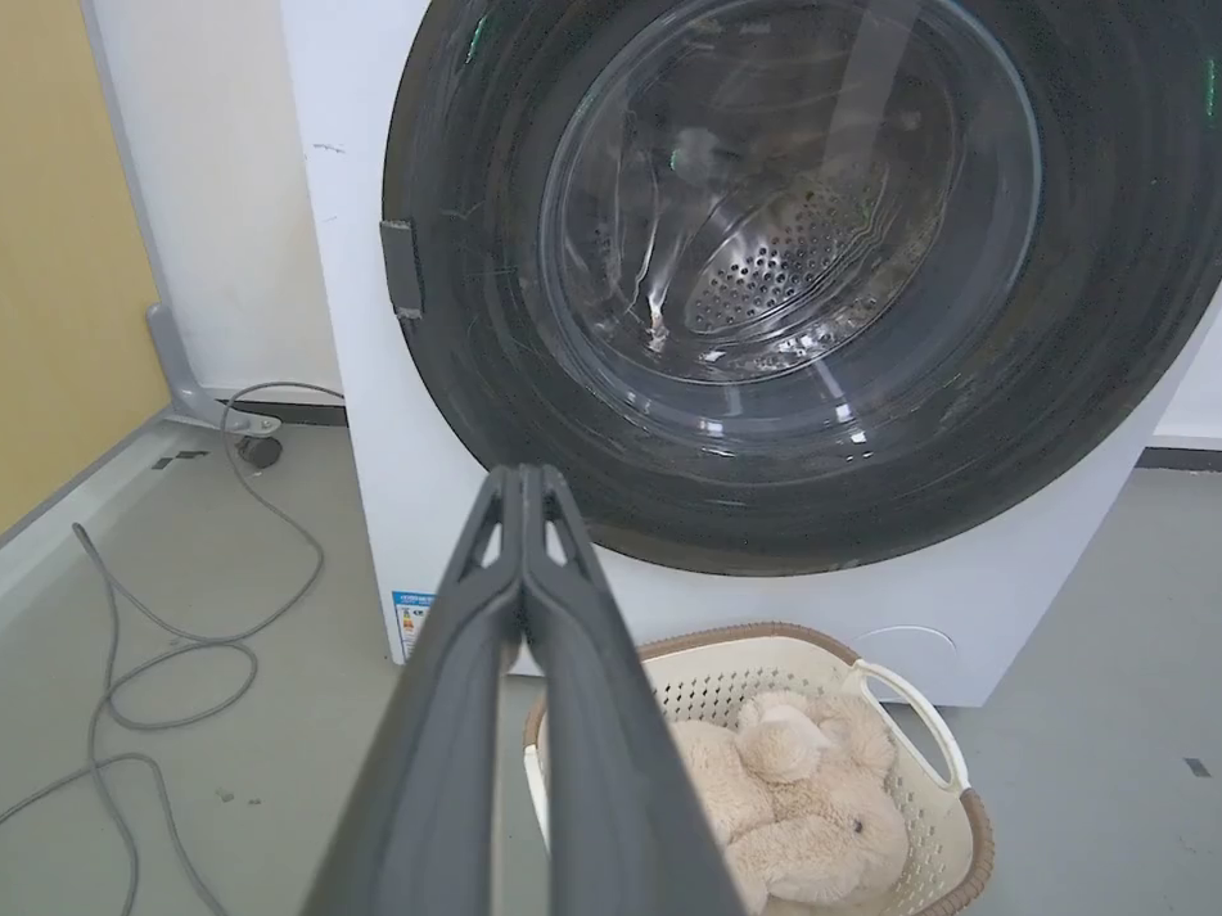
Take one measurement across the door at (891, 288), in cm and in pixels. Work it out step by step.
True size ≈ 49.0 cm
Opposite edges: (388, 288), (1213, 288)
Size in pixels = 1213 − 388 = 825 px
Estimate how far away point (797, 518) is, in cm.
47.4
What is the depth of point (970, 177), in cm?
39.4
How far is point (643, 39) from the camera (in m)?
0.357
